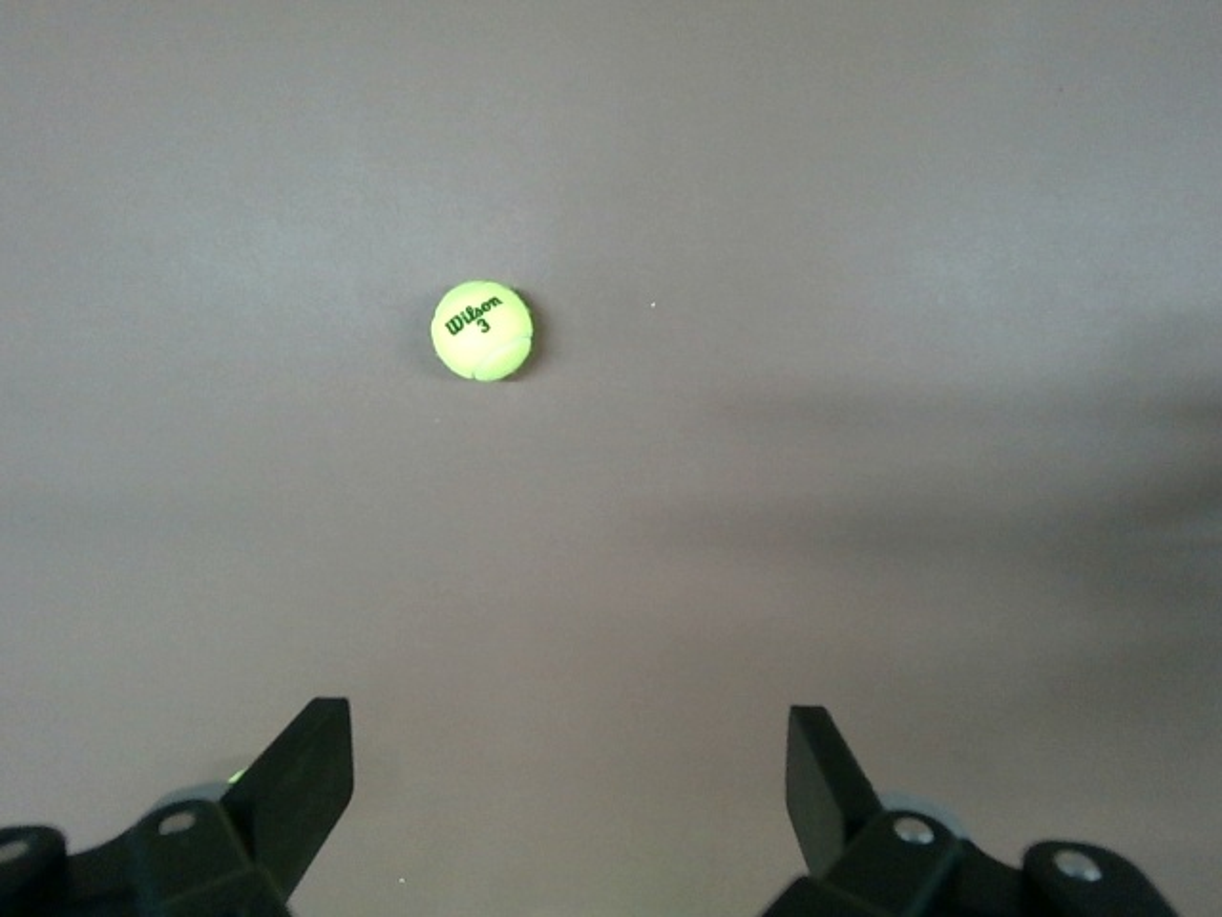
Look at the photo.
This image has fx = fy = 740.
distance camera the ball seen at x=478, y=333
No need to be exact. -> 0.49 m
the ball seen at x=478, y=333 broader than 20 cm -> No
